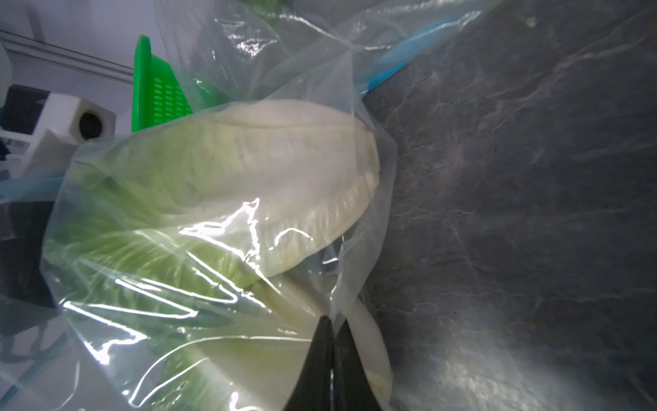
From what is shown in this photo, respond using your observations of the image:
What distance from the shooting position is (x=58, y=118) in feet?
0.406

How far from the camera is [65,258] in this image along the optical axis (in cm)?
10.4

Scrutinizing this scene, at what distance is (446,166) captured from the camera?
11.3 cm

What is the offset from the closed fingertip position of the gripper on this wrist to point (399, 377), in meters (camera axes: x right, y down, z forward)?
(0.039, 0.043, 0.036)

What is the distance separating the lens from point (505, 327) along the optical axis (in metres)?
0.096

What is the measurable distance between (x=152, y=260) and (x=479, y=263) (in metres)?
0.150

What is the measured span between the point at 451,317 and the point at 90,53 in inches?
34.24

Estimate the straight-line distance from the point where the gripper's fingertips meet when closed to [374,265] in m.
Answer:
0.056

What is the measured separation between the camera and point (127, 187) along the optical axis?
0.108m

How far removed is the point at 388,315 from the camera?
0.447 ft

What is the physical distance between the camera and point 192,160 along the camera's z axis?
0.345ft

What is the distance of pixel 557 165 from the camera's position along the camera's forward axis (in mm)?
85

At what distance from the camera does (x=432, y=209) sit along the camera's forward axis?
118 millimetres

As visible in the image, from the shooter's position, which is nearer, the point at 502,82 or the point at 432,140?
the point at 502,82

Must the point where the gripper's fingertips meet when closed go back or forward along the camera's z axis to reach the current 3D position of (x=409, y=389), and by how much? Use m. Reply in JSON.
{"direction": "forward", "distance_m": 0.031}

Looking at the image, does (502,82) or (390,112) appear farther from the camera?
(390,112)

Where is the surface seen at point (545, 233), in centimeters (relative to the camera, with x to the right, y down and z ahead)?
(8.1, 1.2, 8.7)

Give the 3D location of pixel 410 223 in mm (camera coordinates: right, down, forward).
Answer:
(44, 12, 126)

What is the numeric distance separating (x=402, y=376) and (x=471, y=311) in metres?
0.057

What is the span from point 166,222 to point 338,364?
9.5cm

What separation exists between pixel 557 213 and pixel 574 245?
11 mm

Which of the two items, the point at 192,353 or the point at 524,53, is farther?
the point at 192,353

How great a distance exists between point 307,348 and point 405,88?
0.139m

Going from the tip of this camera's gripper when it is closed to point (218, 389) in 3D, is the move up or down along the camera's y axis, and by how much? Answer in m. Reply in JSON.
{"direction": "down", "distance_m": 0.034}

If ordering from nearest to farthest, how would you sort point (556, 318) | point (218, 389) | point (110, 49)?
point (556, 318) < point (218, 389) < point (110, 49)

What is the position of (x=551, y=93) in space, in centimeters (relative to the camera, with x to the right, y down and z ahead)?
(8.3, -3.7, 8.6)

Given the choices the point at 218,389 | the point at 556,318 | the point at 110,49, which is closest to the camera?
the point at 556,318
